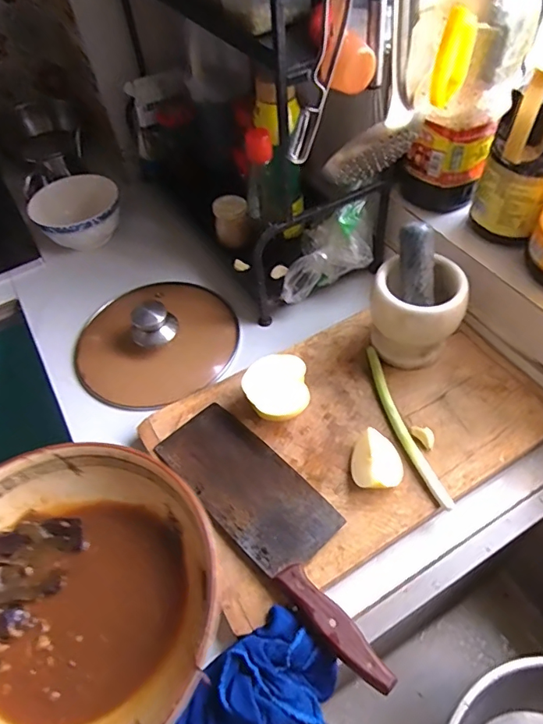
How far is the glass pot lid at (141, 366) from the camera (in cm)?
72.0
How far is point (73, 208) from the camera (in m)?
0.82
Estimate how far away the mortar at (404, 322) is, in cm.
60.7
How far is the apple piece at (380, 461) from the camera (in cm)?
53.7
